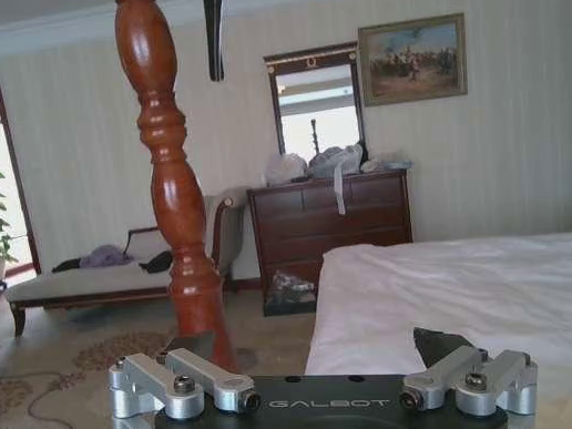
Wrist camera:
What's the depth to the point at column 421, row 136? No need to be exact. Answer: 12 feet
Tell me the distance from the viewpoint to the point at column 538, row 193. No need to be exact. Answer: 12 feet
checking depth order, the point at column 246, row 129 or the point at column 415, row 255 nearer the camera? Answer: the point at column 415, row 255
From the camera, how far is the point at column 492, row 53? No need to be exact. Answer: 11 feet
